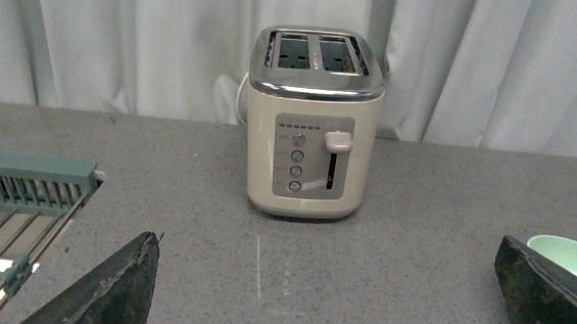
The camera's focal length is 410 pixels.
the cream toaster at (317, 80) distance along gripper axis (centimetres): 34.7
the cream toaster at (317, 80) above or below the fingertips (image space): above
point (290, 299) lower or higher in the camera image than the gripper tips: lower
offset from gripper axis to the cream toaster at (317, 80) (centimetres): right 2.4 / down 6.5
